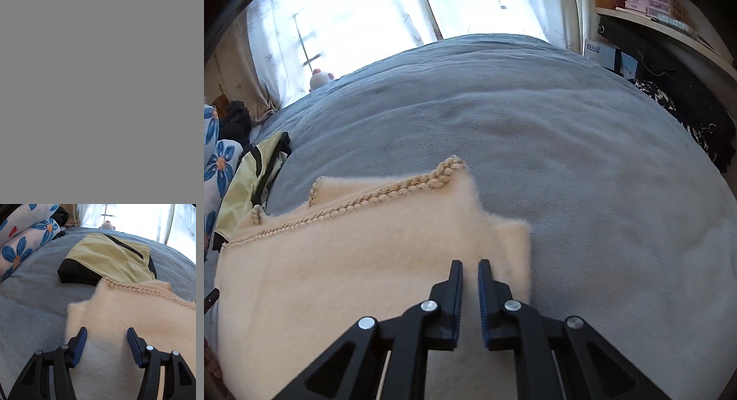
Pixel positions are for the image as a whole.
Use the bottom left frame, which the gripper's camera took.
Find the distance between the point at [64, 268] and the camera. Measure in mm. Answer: 201 mm
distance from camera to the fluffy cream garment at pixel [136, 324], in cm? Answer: 12 cm
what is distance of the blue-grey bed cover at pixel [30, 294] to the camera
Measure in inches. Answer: 7 in
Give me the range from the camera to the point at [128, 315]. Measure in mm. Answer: 134 mm
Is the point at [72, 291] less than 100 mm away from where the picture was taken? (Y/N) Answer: N
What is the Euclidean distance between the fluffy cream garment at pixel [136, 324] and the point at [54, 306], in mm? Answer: 149 mm
